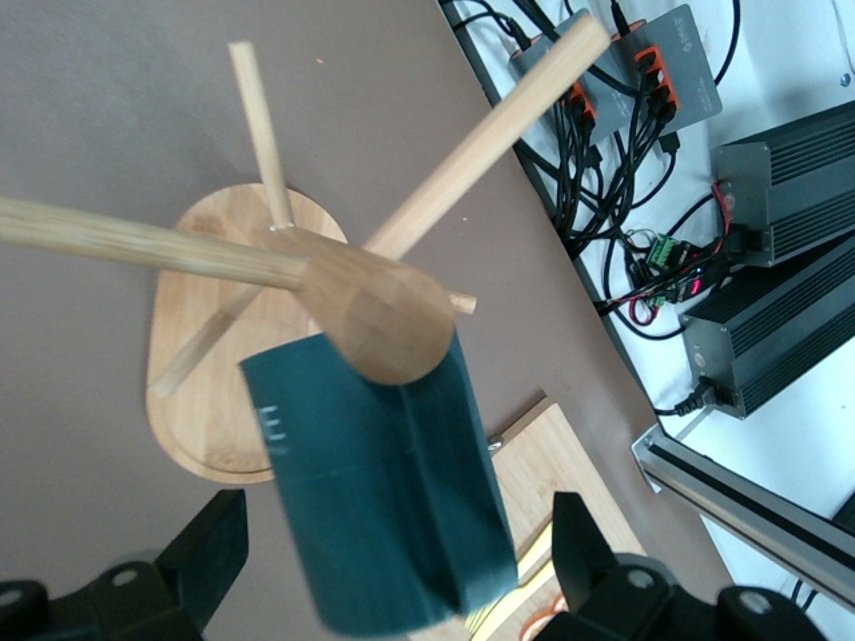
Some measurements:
If a person carried the handle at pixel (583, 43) to the wooden cutting board at pixel (541, 461), would they be moving it farther from the camera or closer to the camera? Return JSON.
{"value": "farther"}

Ignoring horizontal offset, is the wooden cutting board at pixel (541, 461) down or up from the handle in the frame? Return JSON.
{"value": "down"}

Right or left — which way should the gripper go to line up with the wooden cutting board at pixel (541, 461)? Return JSON.
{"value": "right"}

Would the handle have to shift to the right or to the left to be centred horizontally in the shot? Return JSON.
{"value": "left"}

